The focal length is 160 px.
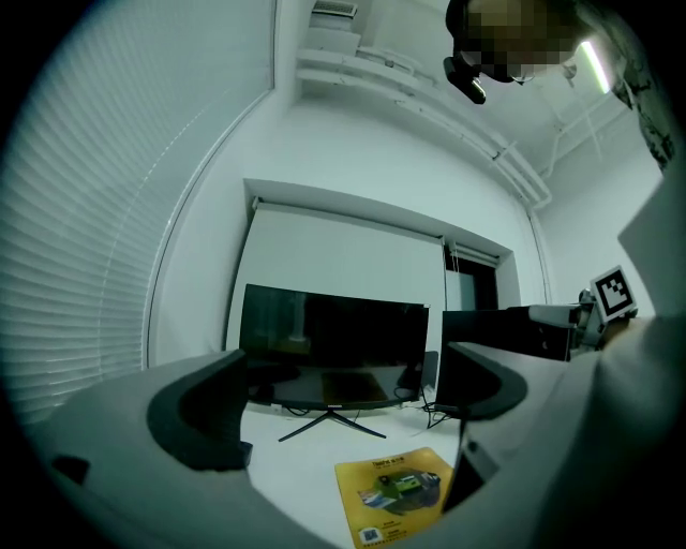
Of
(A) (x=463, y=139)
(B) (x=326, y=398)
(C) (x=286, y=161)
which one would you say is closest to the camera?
(B) (x=326, y=398)

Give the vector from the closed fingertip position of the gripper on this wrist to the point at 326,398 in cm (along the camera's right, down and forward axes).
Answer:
(-6.9, 33.6, 31.5)

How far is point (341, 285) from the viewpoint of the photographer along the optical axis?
83.5 centimetres

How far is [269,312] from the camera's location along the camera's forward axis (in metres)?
0.431

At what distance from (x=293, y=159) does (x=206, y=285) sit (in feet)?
2.593

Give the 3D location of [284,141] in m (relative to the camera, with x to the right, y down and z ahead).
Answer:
(-0.386, -0.824, 0.815)

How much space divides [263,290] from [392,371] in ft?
1.584

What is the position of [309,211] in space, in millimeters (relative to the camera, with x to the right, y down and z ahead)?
(-213, -349, 887)

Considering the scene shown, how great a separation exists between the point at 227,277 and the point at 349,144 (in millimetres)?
1106

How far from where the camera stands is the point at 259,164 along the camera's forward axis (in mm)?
733

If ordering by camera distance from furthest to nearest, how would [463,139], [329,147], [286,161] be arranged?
[463,139] > [329,147] > [286,161]

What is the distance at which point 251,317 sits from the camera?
0.417m

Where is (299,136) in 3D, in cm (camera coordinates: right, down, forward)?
(-30.3, -88.2, 85.0)

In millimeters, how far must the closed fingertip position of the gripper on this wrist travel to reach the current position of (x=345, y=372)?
422

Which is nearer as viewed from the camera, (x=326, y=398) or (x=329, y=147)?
(x=326, y=398)

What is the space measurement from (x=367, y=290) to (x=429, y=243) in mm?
568

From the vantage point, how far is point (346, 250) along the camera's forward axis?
0.885 meters

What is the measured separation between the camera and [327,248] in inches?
33.96

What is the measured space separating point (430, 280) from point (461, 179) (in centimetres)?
101.4

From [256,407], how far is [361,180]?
1180 mm

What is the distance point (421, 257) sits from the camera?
99.2cm

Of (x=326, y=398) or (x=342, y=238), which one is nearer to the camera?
(x=326, y=398)

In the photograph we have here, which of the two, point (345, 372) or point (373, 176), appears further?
point (373, 176)

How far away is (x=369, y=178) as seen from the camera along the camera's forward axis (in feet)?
2.839

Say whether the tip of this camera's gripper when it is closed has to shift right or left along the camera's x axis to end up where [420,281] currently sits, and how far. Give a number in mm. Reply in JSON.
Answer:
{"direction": "right", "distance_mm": 452}

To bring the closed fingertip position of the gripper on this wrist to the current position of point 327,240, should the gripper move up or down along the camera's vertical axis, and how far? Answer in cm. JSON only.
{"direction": "up", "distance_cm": 22.7}

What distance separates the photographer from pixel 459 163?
1.229m
